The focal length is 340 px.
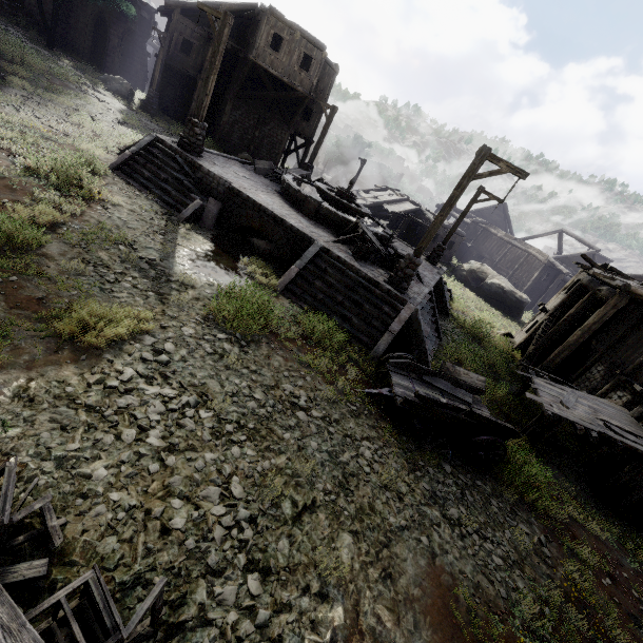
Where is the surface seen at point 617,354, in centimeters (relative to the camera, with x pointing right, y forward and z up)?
(1242, 1419, -139)

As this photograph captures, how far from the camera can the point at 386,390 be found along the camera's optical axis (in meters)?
8.21

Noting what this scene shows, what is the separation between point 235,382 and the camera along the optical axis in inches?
253

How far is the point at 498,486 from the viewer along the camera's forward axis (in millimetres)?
7687

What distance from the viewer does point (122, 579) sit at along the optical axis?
3377 millimetres

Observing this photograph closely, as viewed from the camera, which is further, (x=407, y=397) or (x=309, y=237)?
(x=309, y=237)

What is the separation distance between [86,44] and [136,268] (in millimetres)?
35172

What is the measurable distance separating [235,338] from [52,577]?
488cm

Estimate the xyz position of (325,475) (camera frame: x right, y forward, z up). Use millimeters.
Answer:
(63, 5605, -2574)

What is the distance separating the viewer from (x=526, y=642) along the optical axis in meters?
4.82

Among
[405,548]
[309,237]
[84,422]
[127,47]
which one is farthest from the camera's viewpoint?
[127,47]

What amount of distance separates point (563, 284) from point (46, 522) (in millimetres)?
42842

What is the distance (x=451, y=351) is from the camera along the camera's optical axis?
1359cm

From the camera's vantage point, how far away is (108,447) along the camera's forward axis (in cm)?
432

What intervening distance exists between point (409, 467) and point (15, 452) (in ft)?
20.4

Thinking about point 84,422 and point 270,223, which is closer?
point 84,422

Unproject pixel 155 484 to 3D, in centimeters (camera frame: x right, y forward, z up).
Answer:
(-210, 425, -206)

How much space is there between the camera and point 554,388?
11289mm

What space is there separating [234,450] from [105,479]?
1.70 metres

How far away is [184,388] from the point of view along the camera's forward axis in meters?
5.71

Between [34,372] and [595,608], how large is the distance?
32.9 ft

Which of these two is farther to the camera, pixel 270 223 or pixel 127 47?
pixel 127 47

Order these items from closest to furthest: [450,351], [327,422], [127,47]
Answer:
[327,422] → [450,351] → [127,47]
